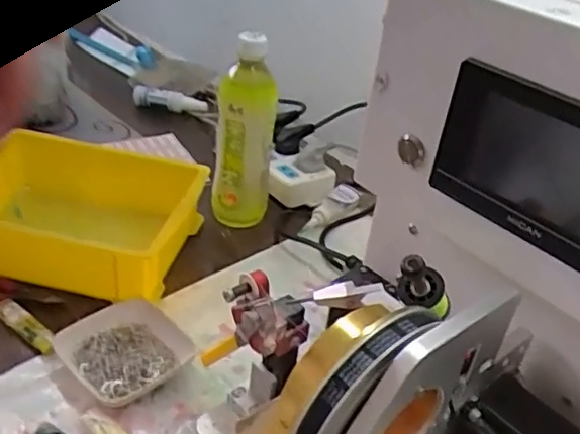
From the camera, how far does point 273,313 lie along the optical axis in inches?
16.09

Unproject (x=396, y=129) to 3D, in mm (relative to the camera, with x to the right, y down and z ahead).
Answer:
(73, -59, 422)

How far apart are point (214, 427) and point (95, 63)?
79.8 cm

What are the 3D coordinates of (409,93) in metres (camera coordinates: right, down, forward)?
(0.076, -0.078, 0.393)

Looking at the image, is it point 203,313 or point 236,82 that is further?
point 236,82

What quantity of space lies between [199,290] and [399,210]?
0.830 ft

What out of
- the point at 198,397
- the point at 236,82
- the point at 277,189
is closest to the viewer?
the point at 198,397

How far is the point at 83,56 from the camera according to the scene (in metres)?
1.115

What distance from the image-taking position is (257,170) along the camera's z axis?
0.717 metres

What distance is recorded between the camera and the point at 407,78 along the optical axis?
383mm

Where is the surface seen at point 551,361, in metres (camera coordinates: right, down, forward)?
(0.176, 0.098, 0.419)

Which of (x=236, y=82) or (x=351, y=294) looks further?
(x=236, y=82)

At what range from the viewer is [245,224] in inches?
29.00

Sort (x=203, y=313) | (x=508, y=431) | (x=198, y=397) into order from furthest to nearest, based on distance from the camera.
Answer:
(x=203, y=313), (x=198, y=397), (x=508, y=431)

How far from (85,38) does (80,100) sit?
20.9cm

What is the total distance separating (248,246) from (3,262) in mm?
248

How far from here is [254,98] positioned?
0.640 metres

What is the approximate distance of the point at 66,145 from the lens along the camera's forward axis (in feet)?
2.307

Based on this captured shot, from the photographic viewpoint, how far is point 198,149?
36.04 inches

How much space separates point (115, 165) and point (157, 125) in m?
0.258

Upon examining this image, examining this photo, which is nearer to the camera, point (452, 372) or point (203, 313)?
point (452, 372)

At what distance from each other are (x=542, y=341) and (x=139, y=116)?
72.9cm

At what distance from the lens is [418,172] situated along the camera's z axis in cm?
41.8
